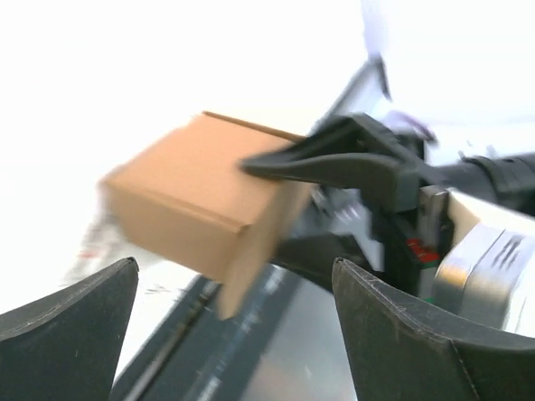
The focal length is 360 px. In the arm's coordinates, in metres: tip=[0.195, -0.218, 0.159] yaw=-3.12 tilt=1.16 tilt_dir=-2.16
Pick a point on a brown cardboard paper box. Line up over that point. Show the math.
Brown cardboard paper box: at (183, 200)
Where the gripper would land: (67, 246)
Offset right in the image ≈ 0.031 m
Offset up in the image ≈ 0.029 m
Image right, in the arm's axes = (cos(yaw), sin(yaw)) = (cos(-3.12), sin(-3.12)) = (-1.000, -0.022)
Image up, in the arm's axes = (-sin(yaw), cos(yaw)) = (0.022, -1.000)
Move = offset right × image right + offset up × image up = 0.031 × (-1.000, -0.022) + 0.029 × (0.022, -1.000) = (-0.030, -0.030) m
New position = tip + move = (0.195, -0.218) + (-0.030, -0.030) = (0.165, -0.248) m
Distance to move = √((-0.030)² + (-0.030)²) = 0.042 m
Lined up before the move (within 0.02 m)? 0.042 ≥ 0.02, so no
